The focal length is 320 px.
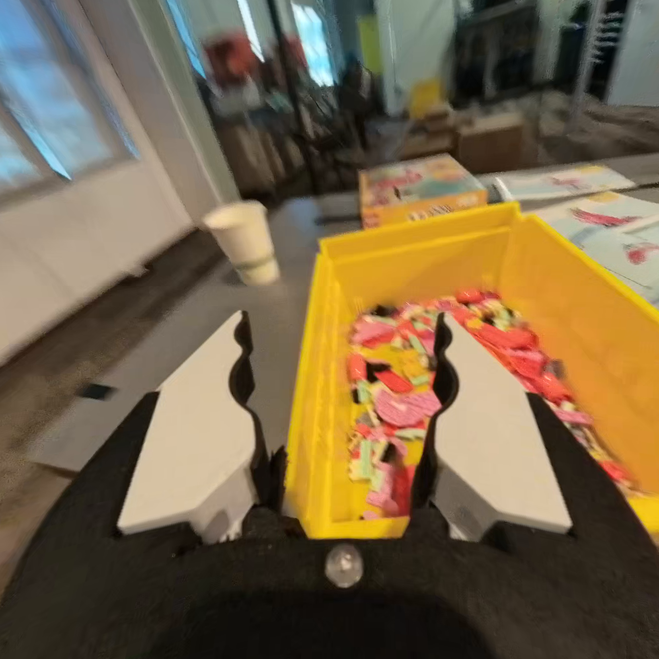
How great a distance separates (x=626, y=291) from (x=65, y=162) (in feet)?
11.150

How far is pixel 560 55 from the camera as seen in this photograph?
14.542 feet

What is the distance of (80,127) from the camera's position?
2682 millimetres

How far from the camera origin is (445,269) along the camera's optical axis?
0.364 metres

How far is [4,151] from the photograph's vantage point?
2254mm

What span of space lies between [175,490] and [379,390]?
0.797ft

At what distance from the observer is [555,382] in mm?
245

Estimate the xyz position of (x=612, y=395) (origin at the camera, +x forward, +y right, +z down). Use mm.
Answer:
(199, 190, 44)

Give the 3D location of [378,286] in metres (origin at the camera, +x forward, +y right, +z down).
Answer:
(0.382, 0.062, -0.050)

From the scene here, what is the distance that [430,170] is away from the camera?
61.1 cm

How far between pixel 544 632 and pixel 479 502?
0.070 ft

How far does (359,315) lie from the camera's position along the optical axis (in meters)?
0.396

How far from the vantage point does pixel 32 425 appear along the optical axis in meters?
1.558

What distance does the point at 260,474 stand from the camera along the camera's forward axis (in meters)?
0.072

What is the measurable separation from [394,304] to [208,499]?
1.160 ft

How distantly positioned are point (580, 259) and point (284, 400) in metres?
0.279

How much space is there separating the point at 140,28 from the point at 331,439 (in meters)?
3.588

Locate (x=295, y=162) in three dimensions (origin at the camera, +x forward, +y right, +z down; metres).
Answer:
(4.192, -0.381, -2.079)
